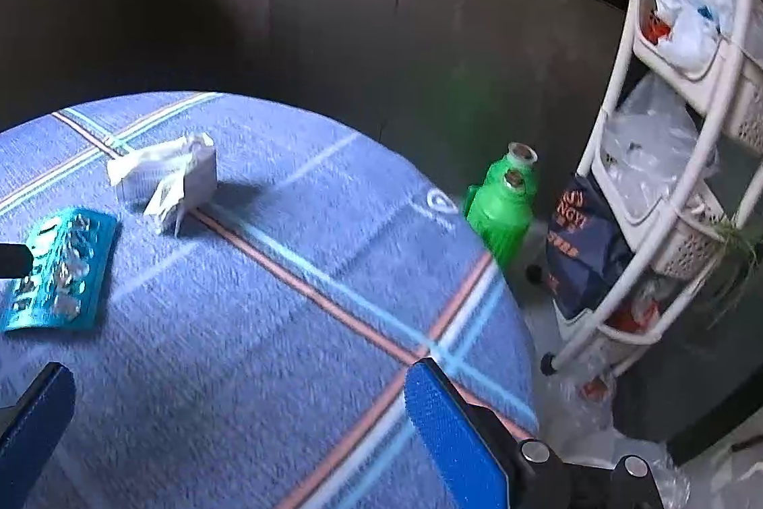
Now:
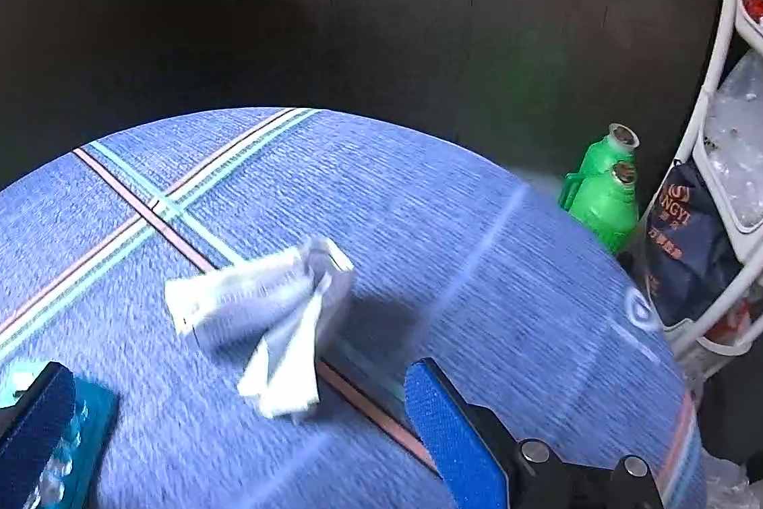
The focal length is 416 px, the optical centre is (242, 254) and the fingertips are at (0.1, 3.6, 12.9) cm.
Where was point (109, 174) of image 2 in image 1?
[76, 125]
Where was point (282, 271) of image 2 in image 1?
[174, 150]
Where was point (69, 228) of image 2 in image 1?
[45, 153]
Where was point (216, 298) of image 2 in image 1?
[135, 164]
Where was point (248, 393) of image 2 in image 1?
[148, 215]
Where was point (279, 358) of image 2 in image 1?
[166, 191]
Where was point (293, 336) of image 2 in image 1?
[176, 176]
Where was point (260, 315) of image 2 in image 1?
[160, 172]
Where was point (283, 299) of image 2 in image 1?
[174, 164]
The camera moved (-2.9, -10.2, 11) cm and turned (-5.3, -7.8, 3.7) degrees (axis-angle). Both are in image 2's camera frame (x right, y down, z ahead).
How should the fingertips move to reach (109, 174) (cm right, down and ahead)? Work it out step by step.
Match in image 1: (76, 125)
Lens distortion: too large to triangulate
Depth ≈ 28.5 cm
Right of the camera ≈ -9.6 cm
Down from the camera ≈ -5.7 cm
Offset = (right, down, depth) - fingertips = (-9.6, -5.7, 28.5) - (0.1, 3.6, 12.9) = (-9.7, -9.3, 15.6) cm
Between the fingers? no
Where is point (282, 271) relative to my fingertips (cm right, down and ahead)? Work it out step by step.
Match in image 1: (174, 150)
Lens distortion: small
Corrected for the turn = (174, 150) rotated by (5.3, 7.8, -3.7) degrees = (222, 113)
Disparity in y = 113 - 271 = -158 px
Pixels from centre = 113 - 254 = -141 px
Depth = (focal length × move down - pixels from centre × move ahead) / disparity = (416 × (-10.2) - (-141) × 11) / (-158) = (-4243.2 - (-1551)) / (-158) = -2692.2 / (-158) = 17.0 cm
Right of the camera = (x - centre x) × depth / focal length = (282 - 242) × 17.0 / 416 = 1.6 cm
Down from the camera = (y - centre y) × depth / focal length = (271 - 254) × 17.0 / 416 = 0.7 cm
Offset = (right, down, depth) - fingertips = (1.6, 0.7, 17.0) - (0.1, 3.6, 12.9) = (1.5, -2.9, 4.1) cm
Between the fingers? no
